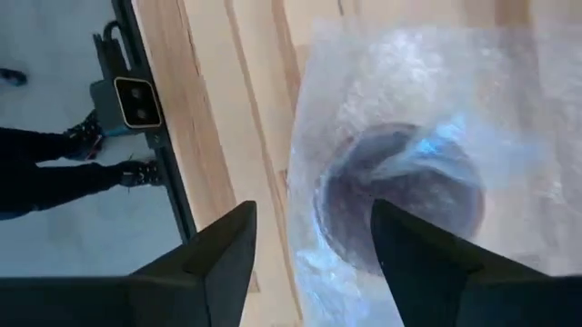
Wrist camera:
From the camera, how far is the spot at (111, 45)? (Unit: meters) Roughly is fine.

0.26 meters or so.

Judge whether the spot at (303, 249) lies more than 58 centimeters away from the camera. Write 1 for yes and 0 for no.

0

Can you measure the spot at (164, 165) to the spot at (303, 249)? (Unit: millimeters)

Roughly 161 millimeters.

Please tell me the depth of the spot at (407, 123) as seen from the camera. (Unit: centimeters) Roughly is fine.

It's 24 centimeters away.

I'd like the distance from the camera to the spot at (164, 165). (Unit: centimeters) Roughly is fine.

30 centimeters.

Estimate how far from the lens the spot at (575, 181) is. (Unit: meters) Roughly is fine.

Roughly 0.22 meters.

